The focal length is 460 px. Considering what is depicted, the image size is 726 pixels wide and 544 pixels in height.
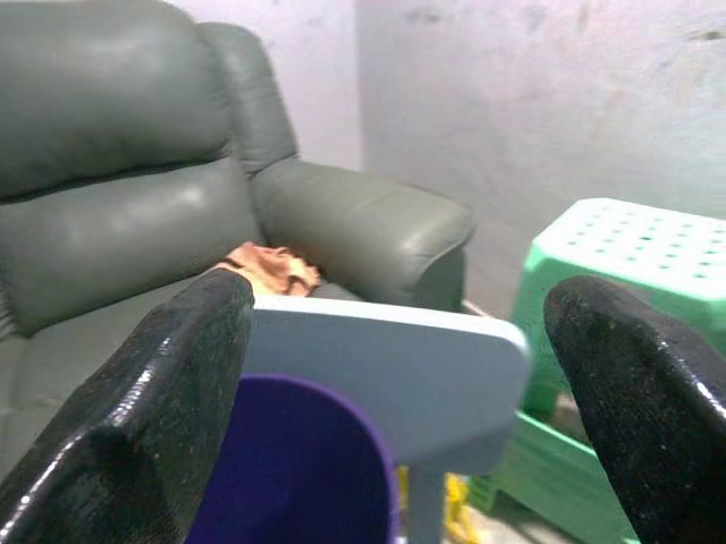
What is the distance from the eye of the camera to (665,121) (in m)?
0.793

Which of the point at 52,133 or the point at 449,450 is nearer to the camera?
the point at 449,450

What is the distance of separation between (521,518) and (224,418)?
1.032m

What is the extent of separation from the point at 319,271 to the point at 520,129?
1.810 feet

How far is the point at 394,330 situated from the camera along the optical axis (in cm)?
45.1

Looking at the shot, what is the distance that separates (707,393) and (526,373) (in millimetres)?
402

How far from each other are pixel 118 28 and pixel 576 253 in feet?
3.148

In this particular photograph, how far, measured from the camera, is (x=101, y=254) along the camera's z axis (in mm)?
913

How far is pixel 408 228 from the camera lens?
0.831m

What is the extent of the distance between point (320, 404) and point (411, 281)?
15.29 inches

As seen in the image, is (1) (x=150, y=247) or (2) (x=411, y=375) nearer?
(2) (x=411, y=375)

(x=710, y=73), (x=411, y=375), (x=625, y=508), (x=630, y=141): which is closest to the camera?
(x=625, y=508)

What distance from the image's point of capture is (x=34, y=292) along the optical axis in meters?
0.878

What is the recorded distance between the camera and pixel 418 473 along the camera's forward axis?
20.47 inches

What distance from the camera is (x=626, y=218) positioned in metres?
0.733

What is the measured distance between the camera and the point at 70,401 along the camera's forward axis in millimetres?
59

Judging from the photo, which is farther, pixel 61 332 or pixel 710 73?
pixel 61 332

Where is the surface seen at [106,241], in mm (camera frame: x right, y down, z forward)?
(-508, -47, 919)

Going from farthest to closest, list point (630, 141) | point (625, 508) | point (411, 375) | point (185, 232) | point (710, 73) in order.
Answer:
point (185, 232) > point (630, 141) > point (710, 73) > point (411, 375) > point (625, 508)

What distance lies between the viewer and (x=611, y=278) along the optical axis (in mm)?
601

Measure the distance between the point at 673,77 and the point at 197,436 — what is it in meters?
0.946

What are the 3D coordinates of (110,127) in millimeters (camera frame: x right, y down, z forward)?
(-495, -274, 913)

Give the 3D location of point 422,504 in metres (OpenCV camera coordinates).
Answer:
(0.073, 0.283, 0.543)
